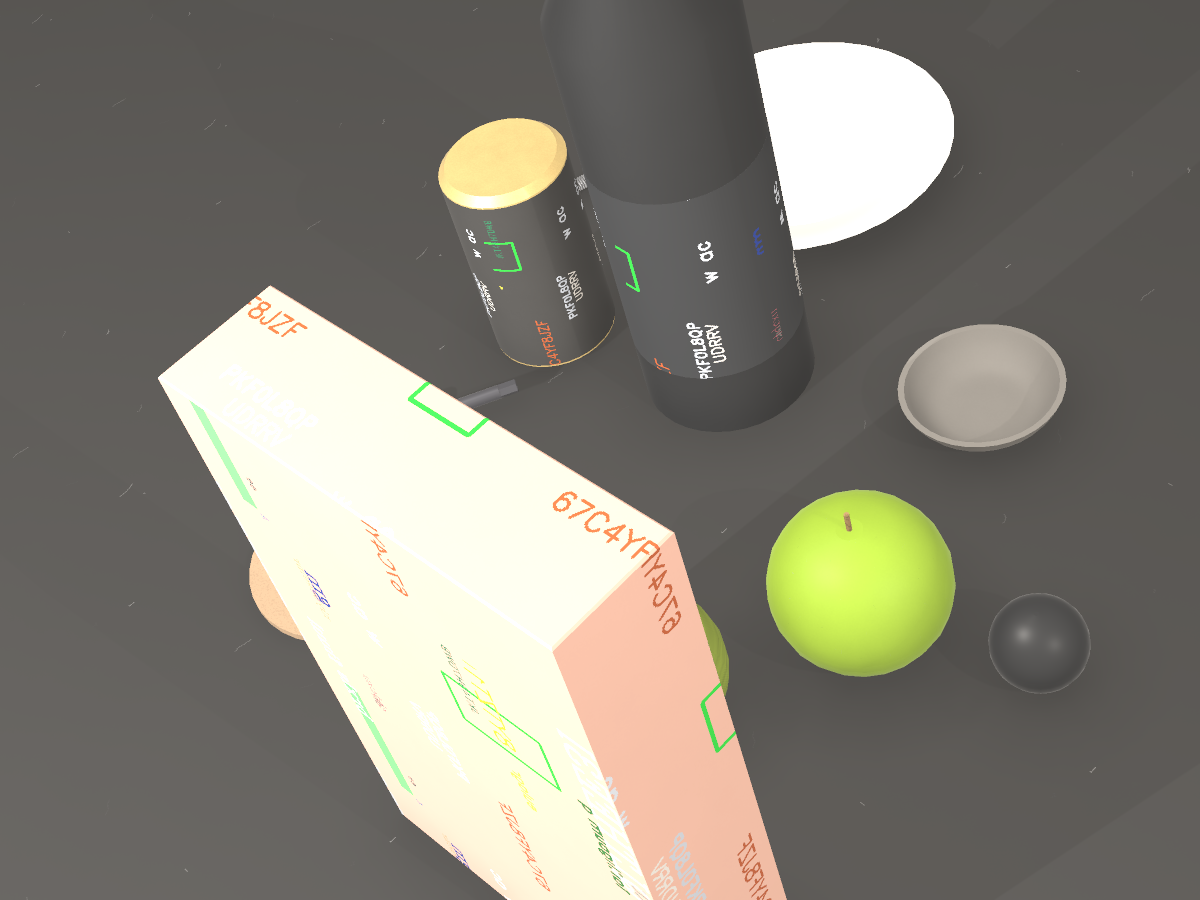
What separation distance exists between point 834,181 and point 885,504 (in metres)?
0.30

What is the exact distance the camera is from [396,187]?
1.19 meters

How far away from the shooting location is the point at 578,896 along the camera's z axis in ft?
2.47

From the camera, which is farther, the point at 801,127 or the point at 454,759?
the point at 801,127

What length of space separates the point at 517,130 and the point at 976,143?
269 millimetres

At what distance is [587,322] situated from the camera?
3.423 ft

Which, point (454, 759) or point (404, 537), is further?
point (454, 759)

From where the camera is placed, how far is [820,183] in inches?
43.45

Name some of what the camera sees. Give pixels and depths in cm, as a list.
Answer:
- ball (1039, 643): 83.5 cm
- can (528, 241): 99.0 cm

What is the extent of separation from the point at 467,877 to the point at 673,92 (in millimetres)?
349

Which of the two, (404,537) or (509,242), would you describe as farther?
(509,242)

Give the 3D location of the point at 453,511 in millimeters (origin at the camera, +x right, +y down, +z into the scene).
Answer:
(-45, 19, 612)

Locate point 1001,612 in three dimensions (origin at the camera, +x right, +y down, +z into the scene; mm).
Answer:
(172, 69, 854)

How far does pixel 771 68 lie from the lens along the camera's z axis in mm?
1159

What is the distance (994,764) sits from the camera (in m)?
0.85

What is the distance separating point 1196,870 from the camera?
795 mm

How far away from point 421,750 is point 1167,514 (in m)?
0.36

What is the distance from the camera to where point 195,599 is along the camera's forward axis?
1008 mm
